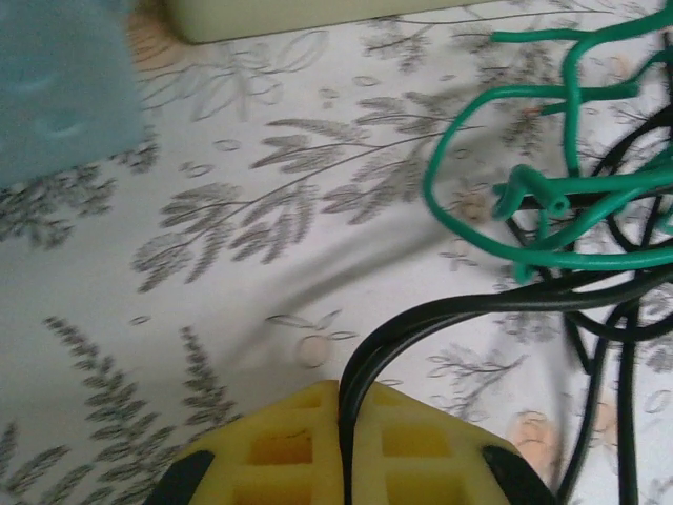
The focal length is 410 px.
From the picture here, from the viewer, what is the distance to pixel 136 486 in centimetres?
8.5

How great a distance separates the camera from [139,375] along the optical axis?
0.09m

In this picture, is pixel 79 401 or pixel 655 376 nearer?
pixel 79 401

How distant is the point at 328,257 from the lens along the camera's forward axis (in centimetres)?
10.8

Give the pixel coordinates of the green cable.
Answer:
(523, 182)

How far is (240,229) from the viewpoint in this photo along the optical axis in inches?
4.08

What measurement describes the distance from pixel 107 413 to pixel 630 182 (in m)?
0.12

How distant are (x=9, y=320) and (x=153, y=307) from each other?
0.03m

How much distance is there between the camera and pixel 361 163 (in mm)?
118

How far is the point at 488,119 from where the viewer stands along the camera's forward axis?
13.4 centimetres

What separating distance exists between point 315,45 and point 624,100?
0.12 metres

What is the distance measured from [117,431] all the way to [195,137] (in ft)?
0.23

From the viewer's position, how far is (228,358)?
0.10 m

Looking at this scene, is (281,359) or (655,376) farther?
(655,376)

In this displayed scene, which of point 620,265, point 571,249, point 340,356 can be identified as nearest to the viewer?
point 620,265

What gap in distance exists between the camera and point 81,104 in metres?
0.07

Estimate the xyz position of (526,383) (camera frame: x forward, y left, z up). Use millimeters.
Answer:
(114, -52, -37)

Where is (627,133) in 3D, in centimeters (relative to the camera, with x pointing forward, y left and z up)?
(15.0, -10.6, 4.5)

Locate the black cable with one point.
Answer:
(494, 300)
